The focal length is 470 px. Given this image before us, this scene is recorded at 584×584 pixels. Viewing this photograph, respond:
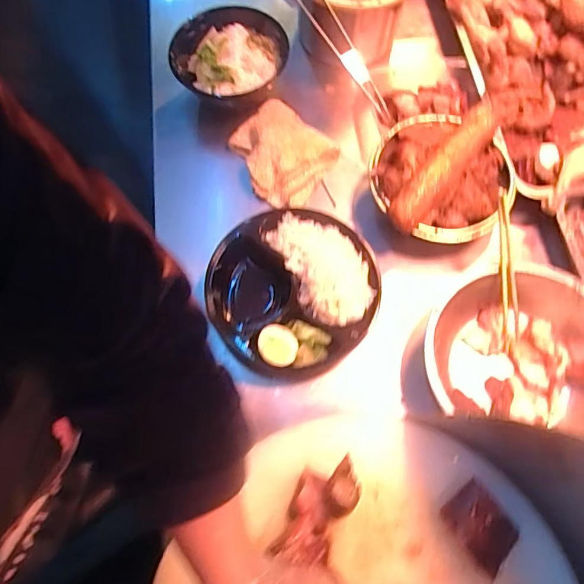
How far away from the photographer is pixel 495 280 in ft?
1.88

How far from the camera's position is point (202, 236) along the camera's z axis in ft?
2.13

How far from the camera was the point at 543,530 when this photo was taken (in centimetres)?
47.5

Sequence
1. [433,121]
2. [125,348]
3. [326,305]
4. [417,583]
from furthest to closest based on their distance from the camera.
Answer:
[433,121]
[326,305]
[417,583]
[125,348]

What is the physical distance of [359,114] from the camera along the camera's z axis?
29.22 inches

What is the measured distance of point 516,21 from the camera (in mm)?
748

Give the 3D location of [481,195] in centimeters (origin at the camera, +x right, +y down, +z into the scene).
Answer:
(23.6, -12.0, 59.2)

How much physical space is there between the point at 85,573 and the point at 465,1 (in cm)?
103.7

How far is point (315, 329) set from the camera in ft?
1.87

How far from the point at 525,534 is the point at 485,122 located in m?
0.49

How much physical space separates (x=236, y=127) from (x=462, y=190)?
1.114 feet

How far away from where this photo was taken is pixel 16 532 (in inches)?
11.60

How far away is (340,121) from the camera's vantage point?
0.76 m

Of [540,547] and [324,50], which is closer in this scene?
[540,547]

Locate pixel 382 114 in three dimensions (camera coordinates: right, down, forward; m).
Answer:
(0.128, -0.251, 0.669)

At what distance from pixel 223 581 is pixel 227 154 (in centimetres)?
56.8

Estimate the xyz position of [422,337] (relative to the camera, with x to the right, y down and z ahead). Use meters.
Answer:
(0.162, 0.057, 0.589)

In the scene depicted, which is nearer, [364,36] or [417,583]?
[417,583]

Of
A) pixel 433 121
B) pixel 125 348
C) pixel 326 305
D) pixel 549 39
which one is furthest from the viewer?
pixel 549 39

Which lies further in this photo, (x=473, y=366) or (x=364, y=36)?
(x=364, y=36)

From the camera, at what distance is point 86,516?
623 mm

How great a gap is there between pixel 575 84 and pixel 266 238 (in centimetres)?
54.5

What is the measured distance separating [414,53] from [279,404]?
0.61 meters
